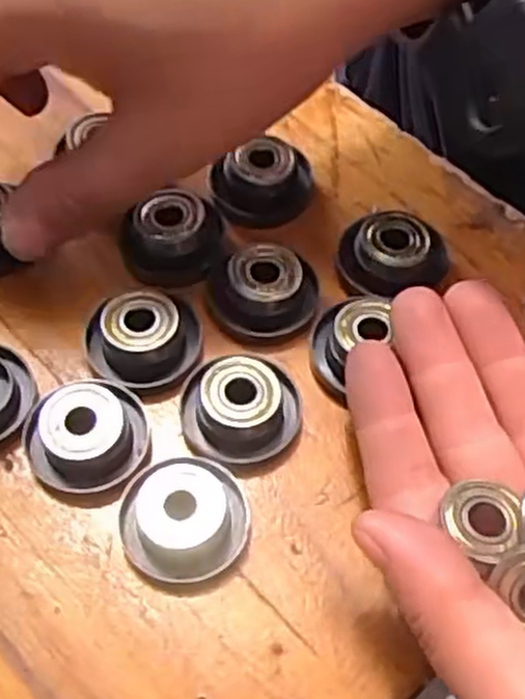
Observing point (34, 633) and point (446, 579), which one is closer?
point (446, 579)

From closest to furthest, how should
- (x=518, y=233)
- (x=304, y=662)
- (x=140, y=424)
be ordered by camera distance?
1. (x=304, y=662)
2. (x=140, y=424)
3. (x=518, y=233)

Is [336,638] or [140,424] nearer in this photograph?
[336,638]

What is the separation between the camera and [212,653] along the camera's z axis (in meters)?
0.19

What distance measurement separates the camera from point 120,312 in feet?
0.75

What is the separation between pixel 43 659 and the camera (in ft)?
0.62

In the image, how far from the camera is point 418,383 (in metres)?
0.20

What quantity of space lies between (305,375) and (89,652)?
95 millimetres

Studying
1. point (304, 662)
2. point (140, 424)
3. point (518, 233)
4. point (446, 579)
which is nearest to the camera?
point (446, 579)

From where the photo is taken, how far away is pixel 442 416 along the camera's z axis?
0.20 m

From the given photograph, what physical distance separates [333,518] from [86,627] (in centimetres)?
6.8

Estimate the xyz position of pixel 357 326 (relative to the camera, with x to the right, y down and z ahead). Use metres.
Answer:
(0.026, -0.006, 0.228)

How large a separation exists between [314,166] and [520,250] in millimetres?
72

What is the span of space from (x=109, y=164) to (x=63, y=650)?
4.76 inches

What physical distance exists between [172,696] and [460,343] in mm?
112

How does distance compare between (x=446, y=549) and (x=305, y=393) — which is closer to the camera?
(x=446, y=549)

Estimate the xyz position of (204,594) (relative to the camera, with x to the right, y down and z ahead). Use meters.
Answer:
(-0.014, 0.061, 0.198)

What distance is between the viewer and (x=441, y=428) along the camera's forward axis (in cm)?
20.1

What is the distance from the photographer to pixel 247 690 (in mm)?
187

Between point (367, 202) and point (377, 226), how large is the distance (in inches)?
0.86

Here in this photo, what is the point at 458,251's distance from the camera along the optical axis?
0.26 meters

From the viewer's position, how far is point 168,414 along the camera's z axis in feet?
0.74

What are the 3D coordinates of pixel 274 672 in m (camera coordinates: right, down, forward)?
(0.003, 0.077, 0.189)
